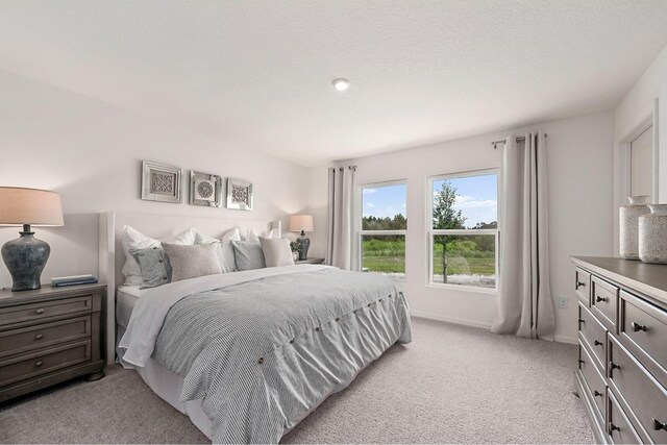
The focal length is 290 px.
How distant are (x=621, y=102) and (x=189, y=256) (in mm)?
4178

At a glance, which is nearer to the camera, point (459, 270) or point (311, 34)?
point (311, 34)

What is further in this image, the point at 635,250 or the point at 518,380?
the point at 518,380

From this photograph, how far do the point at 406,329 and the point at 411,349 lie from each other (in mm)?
184

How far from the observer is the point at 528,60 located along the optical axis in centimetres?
204

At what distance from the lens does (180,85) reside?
7.95 ft

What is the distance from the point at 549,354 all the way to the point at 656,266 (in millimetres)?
1777

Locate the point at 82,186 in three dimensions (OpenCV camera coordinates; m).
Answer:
(-2.24, -0.33, 2.61)

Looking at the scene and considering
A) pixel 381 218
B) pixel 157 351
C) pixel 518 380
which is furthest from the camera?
pixel 381 218

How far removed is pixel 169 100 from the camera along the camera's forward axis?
2.69 metres

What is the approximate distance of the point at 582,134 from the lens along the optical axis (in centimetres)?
302

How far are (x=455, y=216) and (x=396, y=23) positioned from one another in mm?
2753

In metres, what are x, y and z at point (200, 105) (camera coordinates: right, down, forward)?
(-1.27, -1.12, 2.79)

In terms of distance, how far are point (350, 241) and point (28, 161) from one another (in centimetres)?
361

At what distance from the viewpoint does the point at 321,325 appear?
6.17 feet

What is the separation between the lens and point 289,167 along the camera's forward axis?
4867 millimetres

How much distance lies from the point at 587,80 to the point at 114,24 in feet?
11.0

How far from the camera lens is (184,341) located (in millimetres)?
1661

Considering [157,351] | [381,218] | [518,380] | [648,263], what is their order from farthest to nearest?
[381,218] > [518,380] > [157,351] > [648,263]

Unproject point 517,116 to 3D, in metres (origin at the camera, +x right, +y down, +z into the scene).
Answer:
(1.90, -1.10, 3.01)

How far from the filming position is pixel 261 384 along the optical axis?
1386mm

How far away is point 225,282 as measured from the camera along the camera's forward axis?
2.21 m

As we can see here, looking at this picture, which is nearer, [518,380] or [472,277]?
[518,380]
